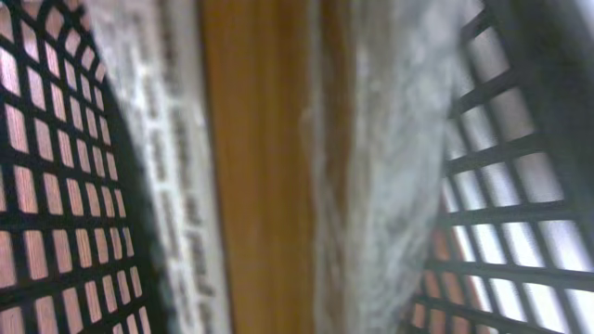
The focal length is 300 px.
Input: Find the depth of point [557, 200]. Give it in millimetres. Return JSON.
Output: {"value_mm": 162}
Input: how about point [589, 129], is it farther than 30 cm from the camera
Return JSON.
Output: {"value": false}
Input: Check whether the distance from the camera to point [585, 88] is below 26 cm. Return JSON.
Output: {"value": true}
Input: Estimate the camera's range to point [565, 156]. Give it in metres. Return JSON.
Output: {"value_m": 0.153}
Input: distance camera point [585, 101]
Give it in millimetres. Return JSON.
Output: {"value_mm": 144}
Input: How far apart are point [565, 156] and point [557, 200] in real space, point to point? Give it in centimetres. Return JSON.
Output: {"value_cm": 2.6}
